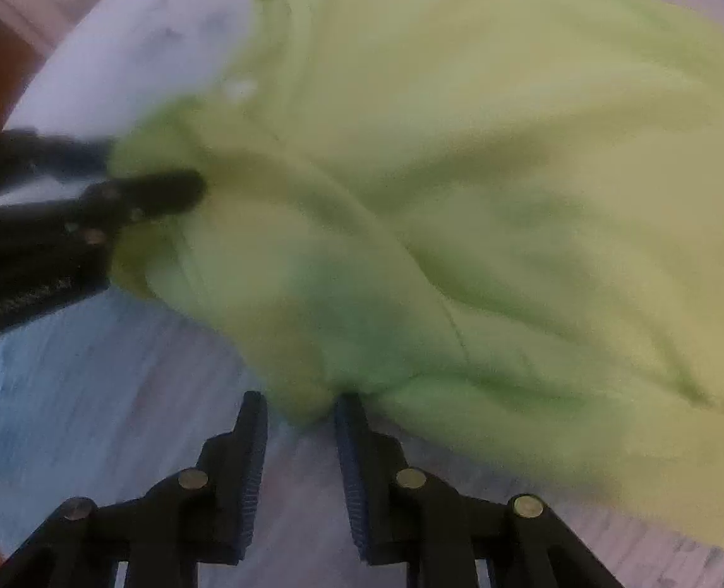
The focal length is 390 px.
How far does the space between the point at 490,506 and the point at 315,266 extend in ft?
0.272

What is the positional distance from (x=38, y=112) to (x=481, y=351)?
36.1cm

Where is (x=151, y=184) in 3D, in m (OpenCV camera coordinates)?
(-0.067, -0.036, 0.110)

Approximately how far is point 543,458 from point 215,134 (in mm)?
160

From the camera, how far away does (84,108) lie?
0.193 meters

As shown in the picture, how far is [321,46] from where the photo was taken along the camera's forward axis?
157mm

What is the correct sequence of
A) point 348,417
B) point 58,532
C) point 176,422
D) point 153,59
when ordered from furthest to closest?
point 153,59 → point 176,422 → point 348,417 → point 58,532

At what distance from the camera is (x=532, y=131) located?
0.411ft

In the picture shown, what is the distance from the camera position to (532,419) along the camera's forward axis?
0.330 feet

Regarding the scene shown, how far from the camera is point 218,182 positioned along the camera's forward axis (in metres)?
0.134

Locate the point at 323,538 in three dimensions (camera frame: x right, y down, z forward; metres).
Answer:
(-0.009, 0.076, 0.104)

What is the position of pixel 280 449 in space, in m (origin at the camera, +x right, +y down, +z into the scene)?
(-0.025, 0.050, 0.116)

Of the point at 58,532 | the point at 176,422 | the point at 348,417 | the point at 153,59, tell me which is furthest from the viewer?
the point at 153,59

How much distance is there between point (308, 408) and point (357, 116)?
10.7cm

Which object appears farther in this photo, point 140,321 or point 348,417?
point 140,321

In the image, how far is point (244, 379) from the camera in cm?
12.3

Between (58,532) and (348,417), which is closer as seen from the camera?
(58,532)

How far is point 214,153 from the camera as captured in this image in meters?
0.134

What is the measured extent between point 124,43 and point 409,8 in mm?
211

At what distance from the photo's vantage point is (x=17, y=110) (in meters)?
0.240

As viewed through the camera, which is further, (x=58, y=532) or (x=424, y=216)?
(x=424, y=216)

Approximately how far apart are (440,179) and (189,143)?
97 millimetres

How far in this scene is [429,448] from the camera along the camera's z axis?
110 millimetres
